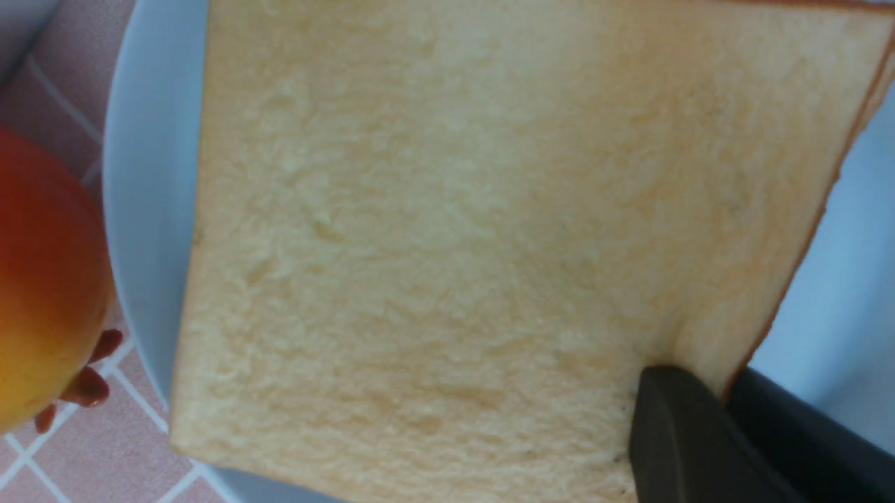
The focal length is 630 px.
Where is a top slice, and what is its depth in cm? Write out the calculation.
Pixel: (454, 245)
Endpoints: (191, 251), (805, 251)
Apparent span = 805 - 191 = 614 px
Physical span ≈ 10.5 cm
Depth = focal length · physical span / apparent span = 630 · 10.5 / 614 = 10.8 cm
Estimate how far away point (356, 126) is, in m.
0.111
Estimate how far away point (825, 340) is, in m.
0.147
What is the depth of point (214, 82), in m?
0.107
